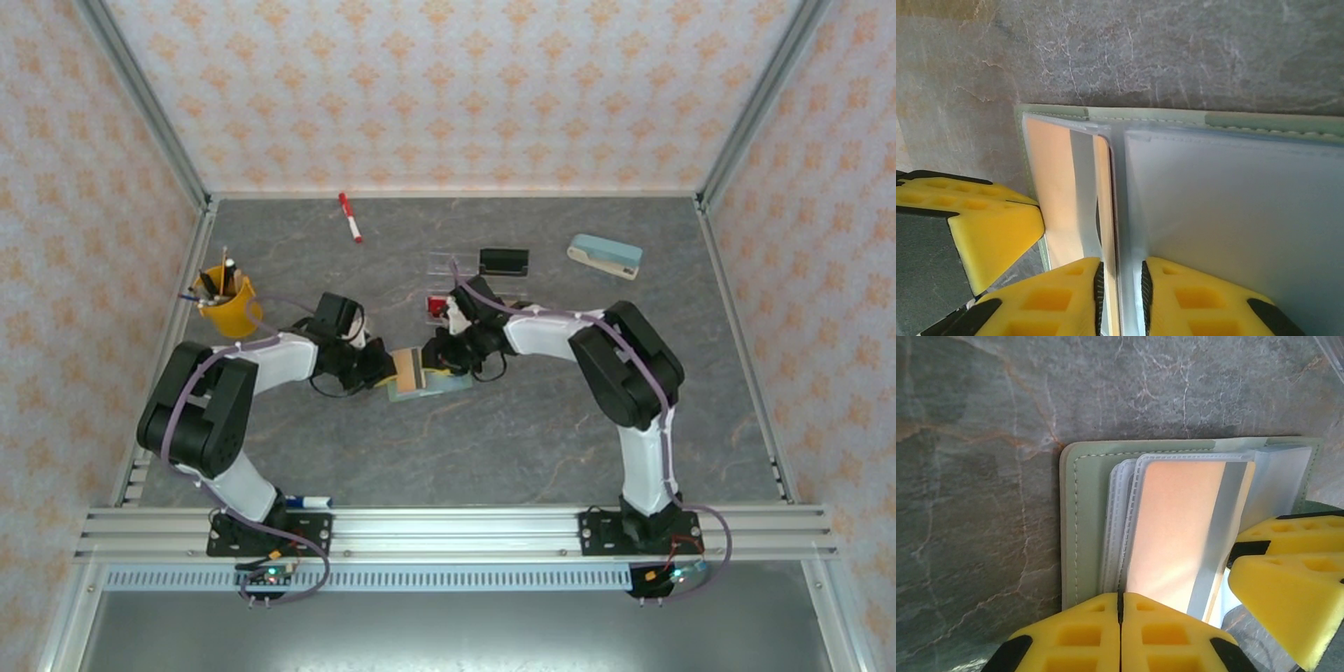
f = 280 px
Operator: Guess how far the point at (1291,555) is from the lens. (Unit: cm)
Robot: 10.8 cm
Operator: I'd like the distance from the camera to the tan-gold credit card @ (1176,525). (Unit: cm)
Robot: 9.9 cm
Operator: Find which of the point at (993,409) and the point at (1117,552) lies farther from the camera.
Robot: the point at (1117,552)
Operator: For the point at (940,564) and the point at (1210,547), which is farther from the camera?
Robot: the point at (1210,547)
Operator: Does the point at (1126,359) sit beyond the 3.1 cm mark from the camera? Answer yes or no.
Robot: yes
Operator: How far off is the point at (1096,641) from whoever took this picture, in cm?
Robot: 7.1 cm
